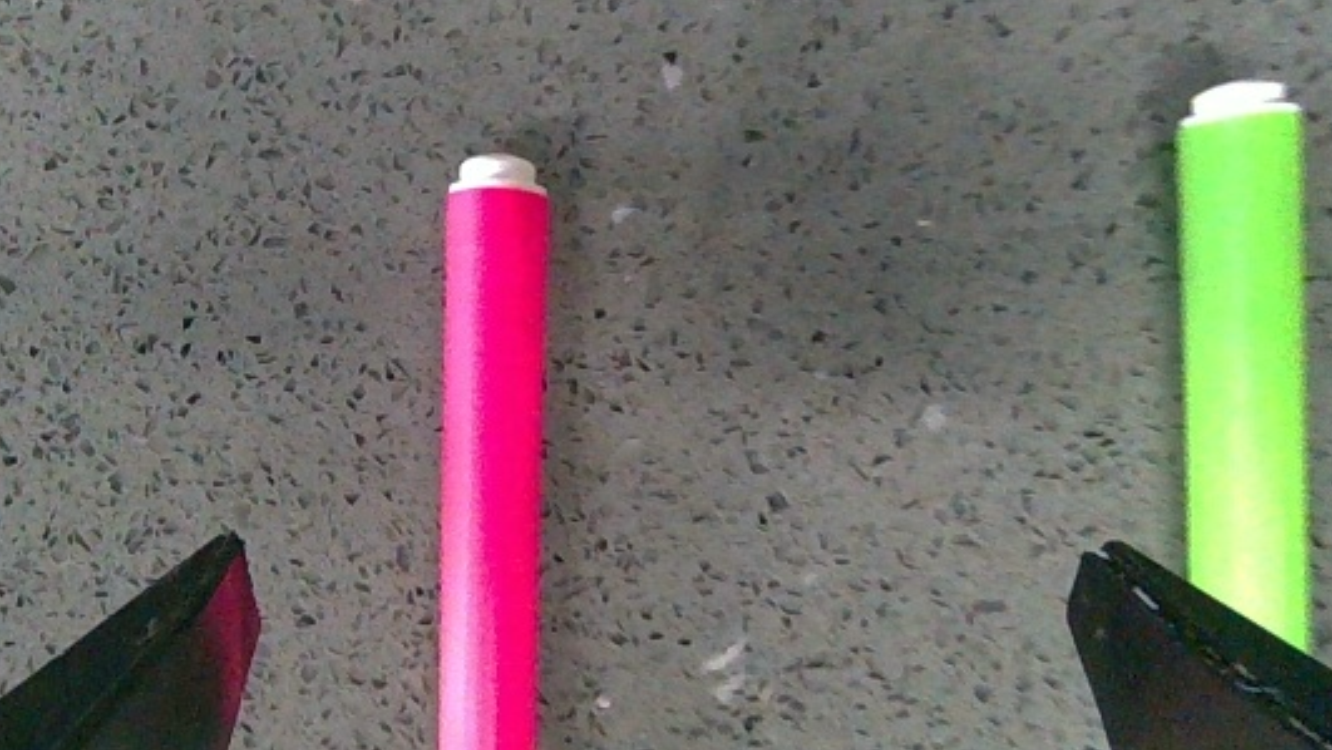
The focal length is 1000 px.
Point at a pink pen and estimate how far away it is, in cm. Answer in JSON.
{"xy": [497, 214], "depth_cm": 14.9}
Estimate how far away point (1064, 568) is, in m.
0.153
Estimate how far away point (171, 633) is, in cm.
8.2
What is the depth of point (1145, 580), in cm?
9.0
